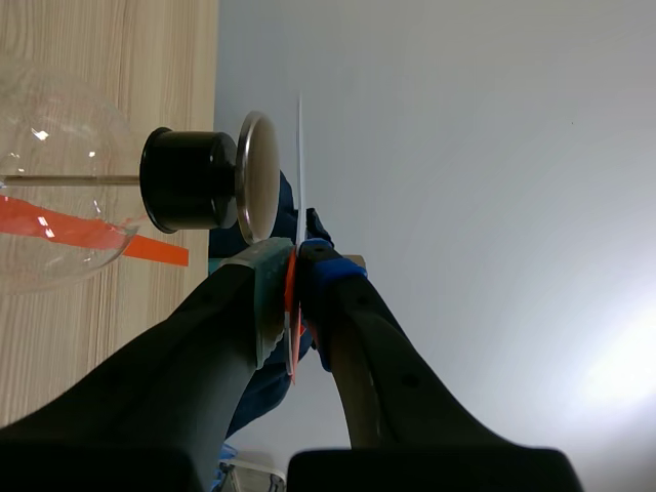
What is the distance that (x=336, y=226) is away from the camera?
111.0 cm

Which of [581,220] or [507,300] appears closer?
[581,220]

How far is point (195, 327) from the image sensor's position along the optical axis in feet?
0.248

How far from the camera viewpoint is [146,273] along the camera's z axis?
357 mm

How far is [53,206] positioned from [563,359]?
154.5 cm

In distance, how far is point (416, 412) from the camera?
6.0 centimetres

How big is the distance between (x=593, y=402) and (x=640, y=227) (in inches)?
32.23

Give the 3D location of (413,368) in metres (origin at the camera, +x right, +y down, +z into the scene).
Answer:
(0.014, 0.022, 0.069)

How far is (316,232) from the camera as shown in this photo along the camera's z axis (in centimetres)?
65.1

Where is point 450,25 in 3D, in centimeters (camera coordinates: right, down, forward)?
(25.3, -47.7, 86.4)

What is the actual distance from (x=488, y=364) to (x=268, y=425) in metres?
0.948

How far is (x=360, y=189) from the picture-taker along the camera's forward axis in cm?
105.2

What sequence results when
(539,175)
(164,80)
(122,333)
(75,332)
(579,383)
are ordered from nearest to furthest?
(75,332), (122,333), (164,80), (539,175), (579,383)

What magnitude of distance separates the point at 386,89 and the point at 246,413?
29.33 inches

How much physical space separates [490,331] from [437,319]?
0.189 meters

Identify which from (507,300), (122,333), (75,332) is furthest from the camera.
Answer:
(507,300)

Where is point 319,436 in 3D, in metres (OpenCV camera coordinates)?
(-0.065, 0.841, 1.740)

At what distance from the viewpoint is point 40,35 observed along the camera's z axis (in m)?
0.236

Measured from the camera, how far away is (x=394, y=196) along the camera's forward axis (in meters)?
1.059

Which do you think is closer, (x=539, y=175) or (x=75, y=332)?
(x=75, y=332)

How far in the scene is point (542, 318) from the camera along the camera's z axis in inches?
49.75

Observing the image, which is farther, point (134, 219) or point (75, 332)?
point (134, 219)

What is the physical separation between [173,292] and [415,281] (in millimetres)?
896
